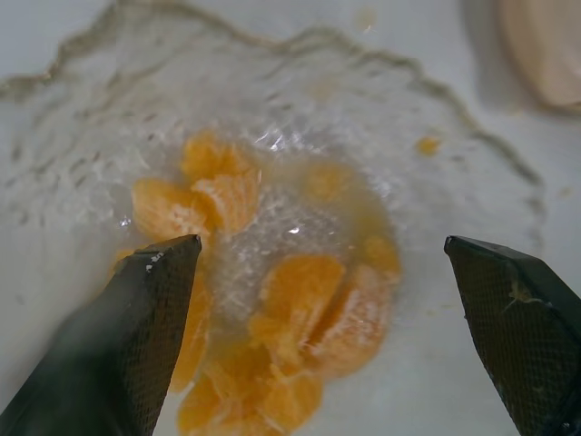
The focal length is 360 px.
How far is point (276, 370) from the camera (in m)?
0.136
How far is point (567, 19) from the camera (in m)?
0.151
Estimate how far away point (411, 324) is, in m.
0.170
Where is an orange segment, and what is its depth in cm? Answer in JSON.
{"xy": [346, 341], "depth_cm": 14.1}
